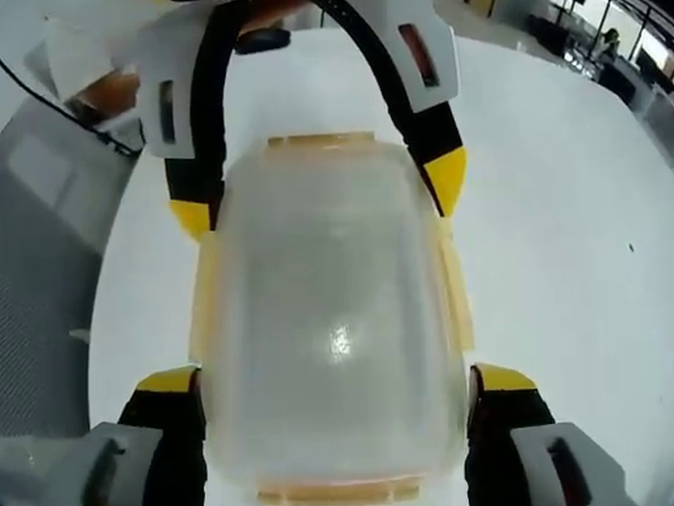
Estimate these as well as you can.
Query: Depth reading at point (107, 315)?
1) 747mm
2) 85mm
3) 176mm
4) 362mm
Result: 3
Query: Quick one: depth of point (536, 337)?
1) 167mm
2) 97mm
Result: 1
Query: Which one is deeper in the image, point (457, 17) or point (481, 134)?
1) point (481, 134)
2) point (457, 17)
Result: 2
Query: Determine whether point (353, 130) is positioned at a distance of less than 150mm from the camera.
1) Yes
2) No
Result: 2
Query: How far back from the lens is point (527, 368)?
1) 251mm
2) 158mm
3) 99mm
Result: 2
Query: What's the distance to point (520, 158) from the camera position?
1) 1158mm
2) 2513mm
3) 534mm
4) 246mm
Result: 4
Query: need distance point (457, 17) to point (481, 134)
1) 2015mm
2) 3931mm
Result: 2
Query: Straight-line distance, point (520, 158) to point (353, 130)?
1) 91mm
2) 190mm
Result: 2
